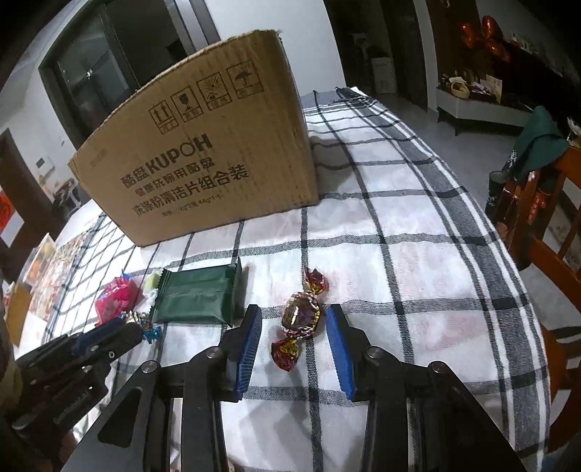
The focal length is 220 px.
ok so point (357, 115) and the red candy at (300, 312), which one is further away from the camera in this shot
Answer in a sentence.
Point (357, 115) is deeper.
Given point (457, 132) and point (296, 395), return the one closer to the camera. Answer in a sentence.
Point (296, 395) is closest.
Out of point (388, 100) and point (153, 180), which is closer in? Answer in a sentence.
Point (153, 180) is the nearer one.
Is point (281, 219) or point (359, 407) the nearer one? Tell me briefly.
Point (359, 407), by the look of it.
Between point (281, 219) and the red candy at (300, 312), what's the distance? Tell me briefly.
Roughly 10.0 cm.
